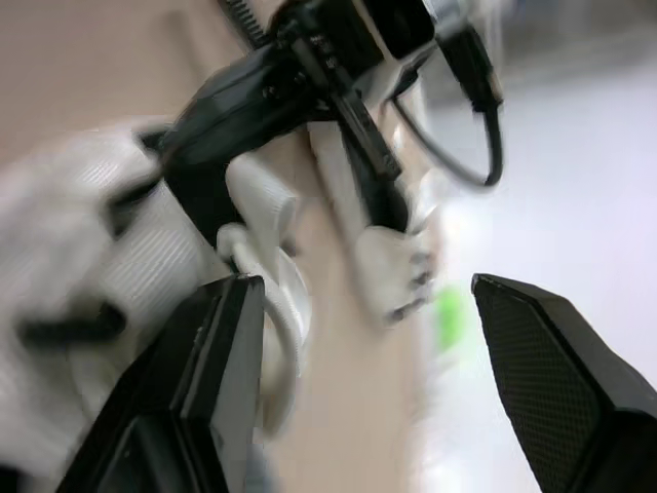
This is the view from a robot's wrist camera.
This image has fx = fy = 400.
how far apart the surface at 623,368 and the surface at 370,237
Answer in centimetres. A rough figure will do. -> Roughly 32 centimetres.
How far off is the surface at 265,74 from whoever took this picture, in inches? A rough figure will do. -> It's about 6 inches away.
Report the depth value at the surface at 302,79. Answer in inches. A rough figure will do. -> Estimated at 6 inches.
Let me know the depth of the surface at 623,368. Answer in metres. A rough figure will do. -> Estimated at 0.06 metres.
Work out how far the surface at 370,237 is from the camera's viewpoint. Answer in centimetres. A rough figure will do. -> I'd estimate 38 centimetres.
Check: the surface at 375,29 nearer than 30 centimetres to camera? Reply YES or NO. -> YES.
